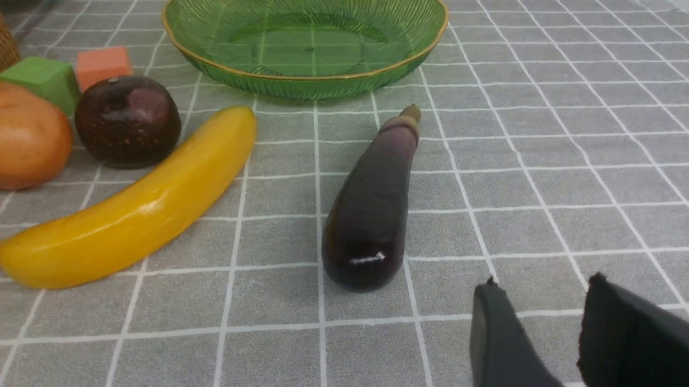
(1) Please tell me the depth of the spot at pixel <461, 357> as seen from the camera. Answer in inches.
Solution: 9.2in, roughly.
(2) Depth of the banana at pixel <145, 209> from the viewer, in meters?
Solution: Roughly 0.257m.
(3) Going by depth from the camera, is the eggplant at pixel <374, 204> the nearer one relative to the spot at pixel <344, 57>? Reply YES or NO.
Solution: YES
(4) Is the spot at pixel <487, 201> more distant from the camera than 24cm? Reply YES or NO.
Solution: YES
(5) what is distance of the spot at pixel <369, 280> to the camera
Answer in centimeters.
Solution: Its depth is about 23.1cm.
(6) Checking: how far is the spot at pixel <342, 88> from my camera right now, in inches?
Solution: It's about 15.0in away.
